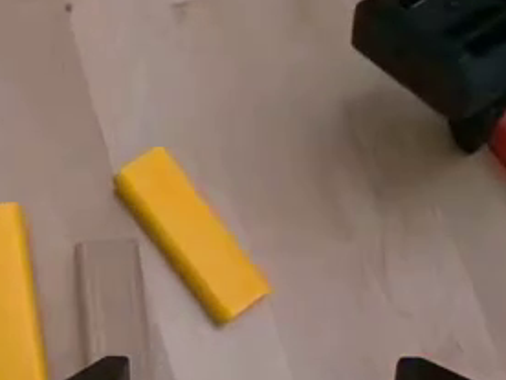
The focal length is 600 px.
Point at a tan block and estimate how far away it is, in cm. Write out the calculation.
Pixel: (112, 316)
Endpoints: (86, 343), (149, 335)
Size in pixels = sqrt((149 - 86)^2 + (343 - 335)^2) = 64 px
True size: about 2.5 cm
Distance = focal length * true size / size in pixels = 600 * 2.5 / 64 = 23.4 cm
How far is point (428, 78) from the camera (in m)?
0.203
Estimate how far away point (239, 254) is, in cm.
23.4
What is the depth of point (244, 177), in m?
0.258
